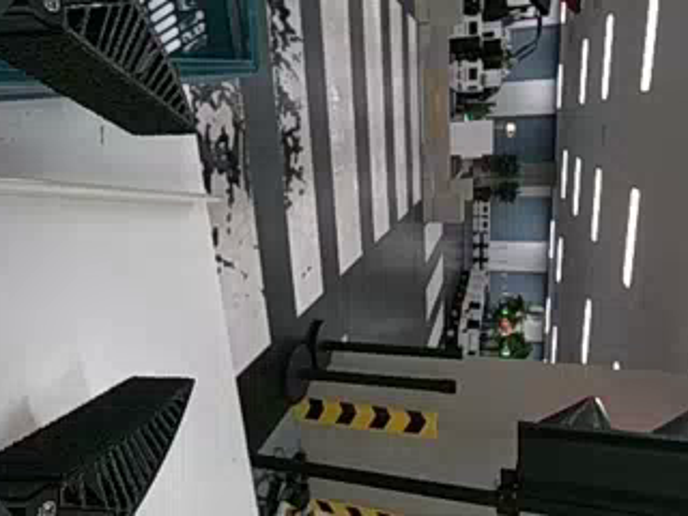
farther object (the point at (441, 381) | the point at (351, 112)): The point at (351, 112)
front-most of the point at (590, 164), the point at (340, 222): The point at (340, 222)
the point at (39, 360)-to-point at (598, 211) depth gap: 7.13 m
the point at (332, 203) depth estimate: 3.13 m
